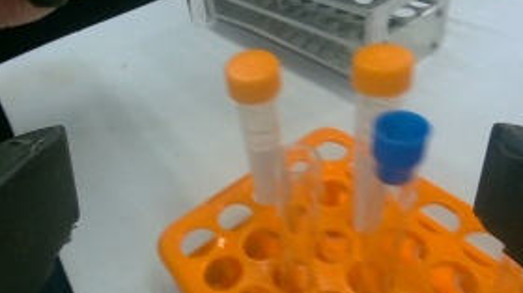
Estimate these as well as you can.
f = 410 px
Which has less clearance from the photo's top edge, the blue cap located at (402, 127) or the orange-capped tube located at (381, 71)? the orange-capped tube
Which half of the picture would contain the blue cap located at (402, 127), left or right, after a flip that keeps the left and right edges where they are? right
